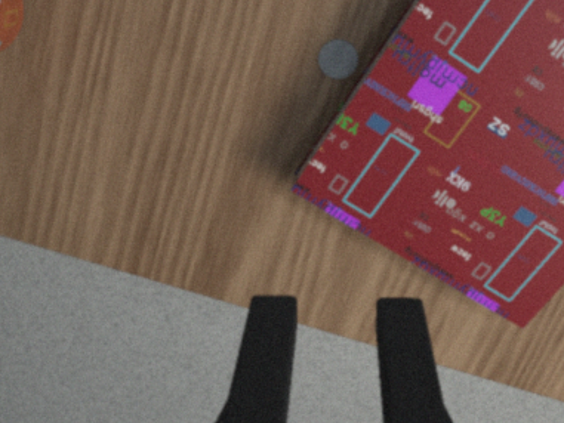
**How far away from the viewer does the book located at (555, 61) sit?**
roughly 0.274m

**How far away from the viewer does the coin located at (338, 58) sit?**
roughly 0.303m

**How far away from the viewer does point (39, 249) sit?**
roughly 1.300m

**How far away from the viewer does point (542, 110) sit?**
roughly 0.284m

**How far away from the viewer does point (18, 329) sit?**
roughly 1.386m

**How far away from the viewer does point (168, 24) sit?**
roughly 0.306m

